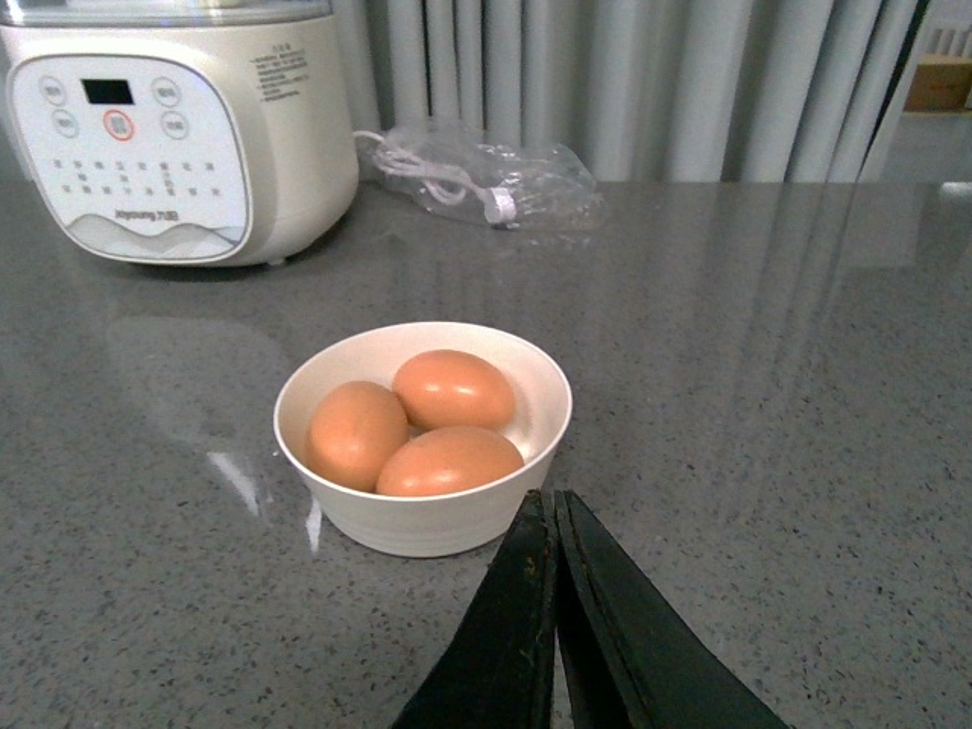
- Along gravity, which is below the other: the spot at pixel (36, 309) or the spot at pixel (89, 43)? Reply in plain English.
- The spot at pixel (36, 309) is lower.
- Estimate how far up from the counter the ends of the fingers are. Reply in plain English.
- The tips are 0.116 m up.
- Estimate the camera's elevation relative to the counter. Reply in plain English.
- The camera is at 0.190 m.
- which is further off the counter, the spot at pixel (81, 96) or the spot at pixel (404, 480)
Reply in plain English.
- It's the spot at pixel (81, 96).
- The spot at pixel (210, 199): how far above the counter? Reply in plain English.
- It's 0.069 m up.
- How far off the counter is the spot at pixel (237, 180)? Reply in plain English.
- Its height is 0.081 m.
